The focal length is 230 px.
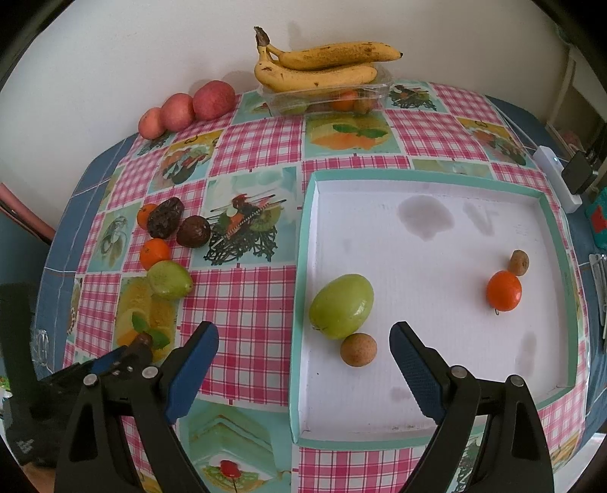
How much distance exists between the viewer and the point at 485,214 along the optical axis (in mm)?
191

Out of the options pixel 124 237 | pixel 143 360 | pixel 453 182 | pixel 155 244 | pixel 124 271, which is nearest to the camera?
pixel 143 360

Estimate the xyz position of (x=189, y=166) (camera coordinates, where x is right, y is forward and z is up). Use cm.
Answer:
(-16.5, 29.2, 13.7)

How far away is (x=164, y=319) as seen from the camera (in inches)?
8.36

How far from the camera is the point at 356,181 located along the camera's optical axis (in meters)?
0.213

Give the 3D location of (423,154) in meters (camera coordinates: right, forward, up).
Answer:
(0.143, 0.227, 0.125)

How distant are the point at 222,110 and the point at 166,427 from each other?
1.436 feet

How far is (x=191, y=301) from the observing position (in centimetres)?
21.5

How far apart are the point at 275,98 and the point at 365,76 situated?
0.418ft

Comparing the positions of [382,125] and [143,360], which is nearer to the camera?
[143,360]

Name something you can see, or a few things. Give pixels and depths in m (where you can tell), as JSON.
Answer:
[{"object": "small brown fruit", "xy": [359, 350], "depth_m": 0.151}, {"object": "green fruit", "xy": [342, 305], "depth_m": 0.152}, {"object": "clear plastic box", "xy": [326, 96]}, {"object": "tangerine", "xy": [503, 290]}, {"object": "white tray", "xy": [417, 430], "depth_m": 0.135}]

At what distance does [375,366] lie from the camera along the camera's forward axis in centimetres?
16.4

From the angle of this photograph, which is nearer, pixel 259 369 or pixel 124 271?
pixel 259 369

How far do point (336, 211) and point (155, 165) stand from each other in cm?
32.2

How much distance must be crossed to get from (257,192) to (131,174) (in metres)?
0.298

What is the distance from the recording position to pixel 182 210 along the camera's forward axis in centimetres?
25.9

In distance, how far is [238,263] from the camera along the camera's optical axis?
0.725 feet

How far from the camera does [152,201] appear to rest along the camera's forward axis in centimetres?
28.6
